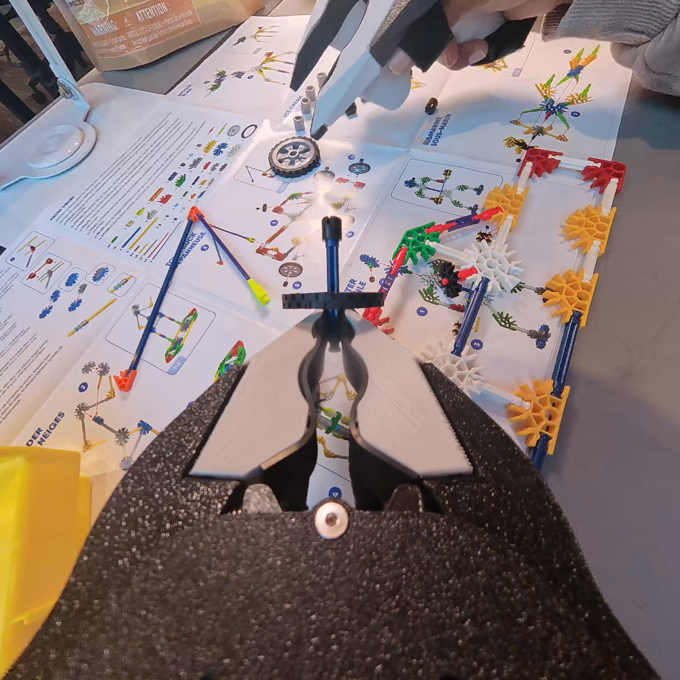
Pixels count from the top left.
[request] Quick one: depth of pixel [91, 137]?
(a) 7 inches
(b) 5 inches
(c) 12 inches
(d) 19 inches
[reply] c
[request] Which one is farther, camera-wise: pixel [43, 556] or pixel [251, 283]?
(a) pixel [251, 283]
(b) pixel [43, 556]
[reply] a
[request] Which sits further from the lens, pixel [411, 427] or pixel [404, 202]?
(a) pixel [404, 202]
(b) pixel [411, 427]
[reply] a
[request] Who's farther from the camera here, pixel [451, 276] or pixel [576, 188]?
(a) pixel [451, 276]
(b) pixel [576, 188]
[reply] b
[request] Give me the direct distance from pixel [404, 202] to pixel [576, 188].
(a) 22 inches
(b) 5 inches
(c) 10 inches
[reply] b
